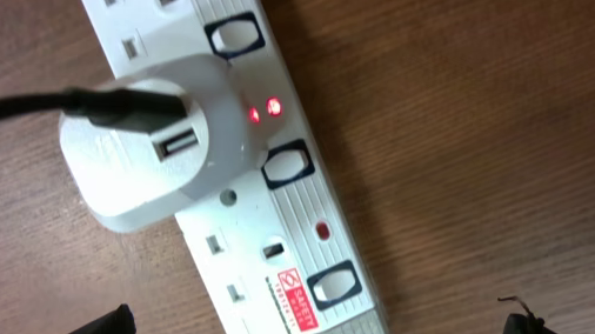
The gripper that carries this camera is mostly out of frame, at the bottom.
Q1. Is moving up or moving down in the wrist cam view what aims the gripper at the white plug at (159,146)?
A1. up

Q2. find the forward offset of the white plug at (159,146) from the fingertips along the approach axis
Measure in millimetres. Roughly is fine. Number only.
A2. 46

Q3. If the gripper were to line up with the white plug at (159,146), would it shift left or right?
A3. left

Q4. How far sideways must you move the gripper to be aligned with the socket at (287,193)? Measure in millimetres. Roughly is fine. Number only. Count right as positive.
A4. -13

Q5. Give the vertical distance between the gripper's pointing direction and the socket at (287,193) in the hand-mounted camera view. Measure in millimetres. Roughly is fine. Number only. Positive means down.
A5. -6

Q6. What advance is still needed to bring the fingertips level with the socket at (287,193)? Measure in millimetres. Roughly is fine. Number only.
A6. 70

